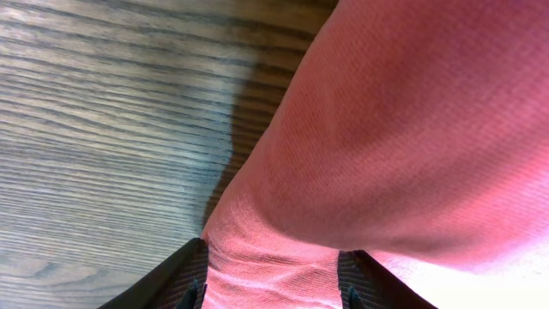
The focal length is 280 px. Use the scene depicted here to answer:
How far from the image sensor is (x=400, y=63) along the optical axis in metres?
0.07

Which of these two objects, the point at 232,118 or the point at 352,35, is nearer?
the point at 352,35

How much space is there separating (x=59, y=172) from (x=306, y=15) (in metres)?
0.12

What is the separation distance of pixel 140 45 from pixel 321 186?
7.3cm

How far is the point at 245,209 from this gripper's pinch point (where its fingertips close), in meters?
0.02

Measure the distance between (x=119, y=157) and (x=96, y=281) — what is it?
111mm

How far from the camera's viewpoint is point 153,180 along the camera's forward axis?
12.2 centimetres

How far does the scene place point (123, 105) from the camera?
0.332ft

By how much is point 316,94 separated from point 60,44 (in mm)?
85

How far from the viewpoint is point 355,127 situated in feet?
0.25

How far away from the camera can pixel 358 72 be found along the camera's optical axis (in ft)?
0.23

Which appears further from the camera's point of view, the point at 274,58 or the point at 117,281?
the point at 117,281

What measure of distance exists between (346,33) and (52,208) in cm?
15.6

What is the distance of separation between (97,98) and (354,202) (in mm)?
97

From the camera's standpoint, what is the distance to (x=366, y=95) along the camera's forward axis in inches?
2.84

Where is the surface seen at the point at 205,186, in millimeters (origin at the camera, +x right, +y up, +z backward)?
(-30, -14, -121)

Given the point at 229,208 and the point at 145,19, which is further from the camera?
the point at 229,208

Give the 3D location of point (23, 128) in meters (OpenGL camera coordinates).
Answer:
(-0.101, 0.011, -0.111)

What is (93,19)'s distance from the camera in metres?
0.09

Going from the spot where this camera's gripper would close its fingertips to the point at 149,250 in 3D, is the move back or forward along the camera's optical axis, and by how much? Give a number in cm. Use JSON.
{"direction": "forward", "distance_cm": 5.6}

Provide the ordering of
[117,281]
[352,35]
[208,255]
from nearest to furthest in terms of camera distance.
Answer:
[352,35]
[208,255]
[117,281]

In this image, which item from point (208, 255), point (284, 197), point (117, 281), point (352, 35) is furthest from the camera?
point (117, 281)

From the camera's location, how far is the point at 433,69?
0.07 metres

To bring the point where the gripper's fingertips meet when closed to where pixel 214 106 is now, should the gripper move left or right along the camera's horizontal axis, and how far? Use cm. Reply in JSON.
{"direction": "left", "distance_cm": 2.1}

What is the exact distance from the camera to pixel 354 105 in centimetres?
7.4

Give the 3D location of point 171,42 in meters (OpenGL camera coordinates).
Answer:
(-0.033, 0.035, -0.087)

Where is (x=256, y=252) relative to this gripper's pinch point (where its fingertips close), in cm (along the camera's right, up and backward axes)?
(-0.6, -0.5, -1.5)
